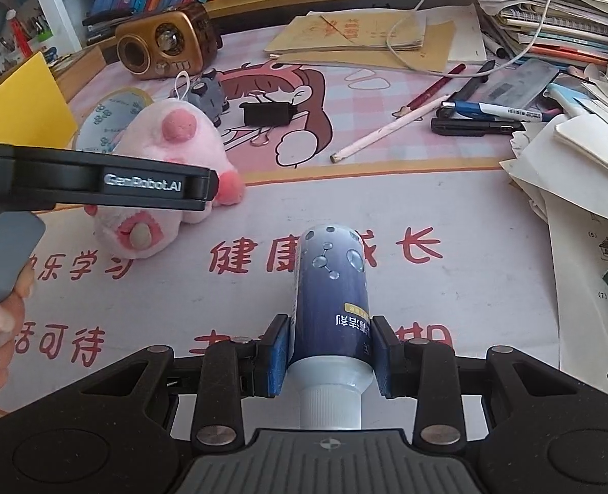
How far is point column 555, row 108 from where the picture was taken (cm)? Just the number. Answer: 26.6
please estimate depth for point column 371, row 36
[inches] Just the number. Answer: 15.5
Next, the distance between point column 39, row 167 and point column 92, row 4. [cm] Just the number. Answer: 72.3
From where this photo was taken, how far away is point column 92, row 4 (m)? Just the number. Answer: 0.557
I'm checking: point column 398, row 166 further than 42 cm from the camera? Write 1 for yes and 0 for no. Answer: 0
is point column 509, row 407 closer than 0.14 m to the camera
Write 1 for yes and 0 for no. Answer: 1
